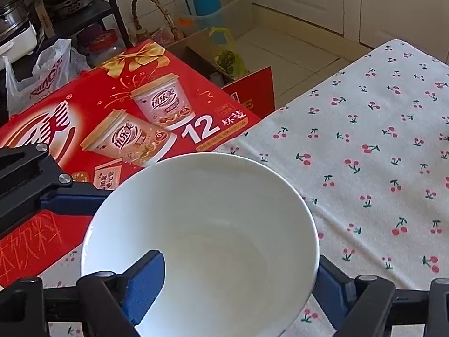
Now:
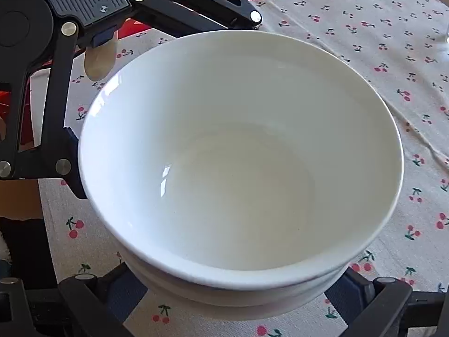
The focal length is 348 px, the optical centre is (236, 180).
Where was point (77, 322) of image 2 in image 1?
on the gripper
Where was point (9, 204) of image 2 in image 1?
out of view
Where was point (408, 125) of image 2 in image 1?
hidden
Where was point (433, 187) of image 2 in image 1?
out of view
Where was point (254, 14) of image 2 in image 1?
out of view
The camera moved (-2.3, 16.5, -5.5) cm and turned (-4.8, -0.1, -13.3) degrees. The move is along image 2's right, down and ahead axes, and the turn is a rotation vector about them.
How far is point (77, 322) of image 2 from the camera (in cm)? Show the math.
In image 1: it moves with the camera, so can't triangulate
Depth by eye ~ 7.0 cm
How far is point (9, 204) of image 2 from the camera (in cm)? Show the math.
In image 1: out of view, so can't triangulate
Depth by eye ~ 47.6 cm
